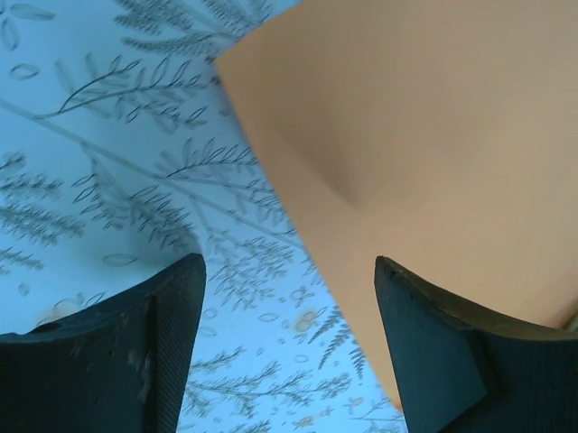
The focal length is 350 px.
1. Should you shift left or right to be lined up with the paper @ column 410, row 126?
right
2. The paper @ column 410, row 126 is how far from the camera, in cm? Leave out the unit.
16.3
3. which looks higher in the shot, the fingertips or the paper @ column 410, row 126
the paper @ column 410, row 126
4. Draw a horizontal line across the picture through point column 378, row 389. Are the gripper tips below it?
no
